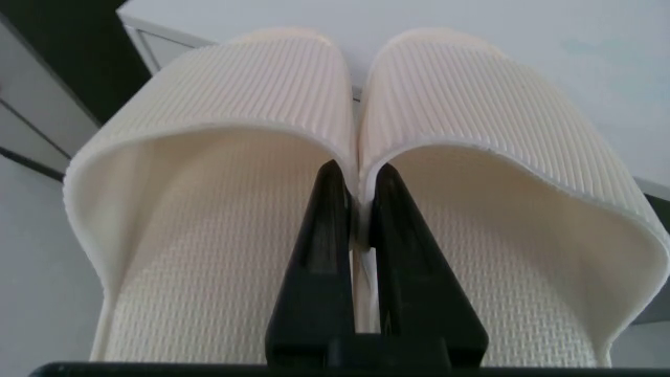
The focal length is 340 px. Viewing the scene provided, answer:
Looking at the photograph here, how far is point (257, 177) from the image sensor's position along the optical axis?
0.569 ft

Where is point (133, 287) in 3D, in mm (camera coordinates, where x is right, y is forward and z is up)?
(-90, 153, -45)

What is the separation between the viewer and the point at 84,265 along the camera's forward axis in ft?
3.02

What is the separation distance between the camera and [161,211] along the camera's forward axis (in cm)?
16.5

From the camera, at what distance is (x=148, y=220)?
16.1 cm

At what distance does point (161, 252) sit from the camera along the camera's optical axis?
159 mm

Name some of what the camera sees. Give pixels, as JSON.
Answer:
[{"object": "cream slippers", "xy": [241, 136]}]

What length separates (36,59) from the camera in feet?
1.36

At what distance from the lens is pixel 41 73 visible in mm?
437

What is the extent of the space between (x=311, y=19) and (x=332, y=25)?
2.2 centimetres

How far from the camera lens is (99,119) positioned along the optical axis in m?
0.53

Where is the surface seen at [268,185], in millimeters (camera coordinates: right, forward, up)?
(-33, 173, 1)
